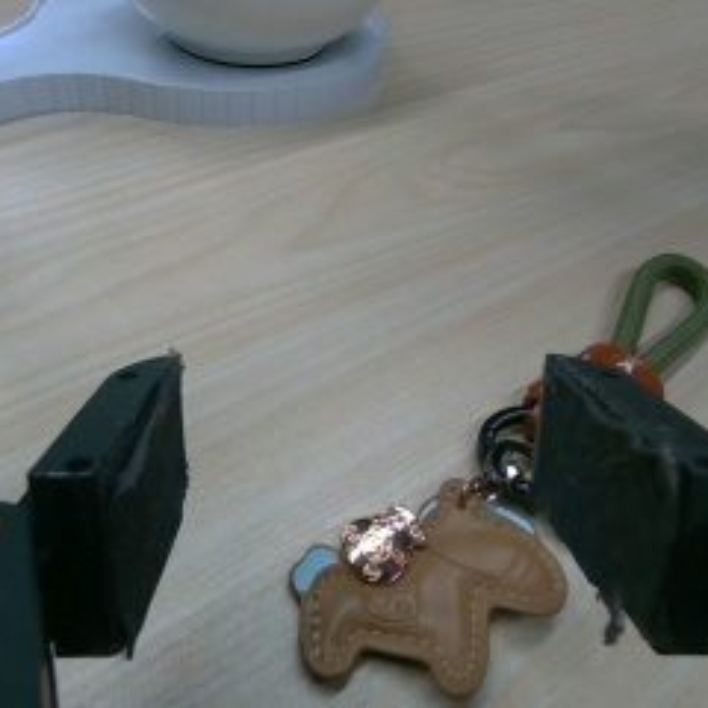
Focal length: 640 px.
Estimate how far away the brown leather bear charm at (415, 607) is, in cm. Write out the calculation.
True size ~ 5.5 cm
Edge pixels: (309, 660), (542, 546)
Apparent size = sqrt((542 - 309)**2 + (660 - 546)**2) = 259 px
Distance = focal length * true size / apparent size = 640 * 5.5 / 259 = 13.6 cm
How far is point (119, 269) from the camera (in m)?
0.195
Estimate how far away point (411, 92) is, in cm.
30.2
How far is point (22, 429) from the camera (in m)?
0.153
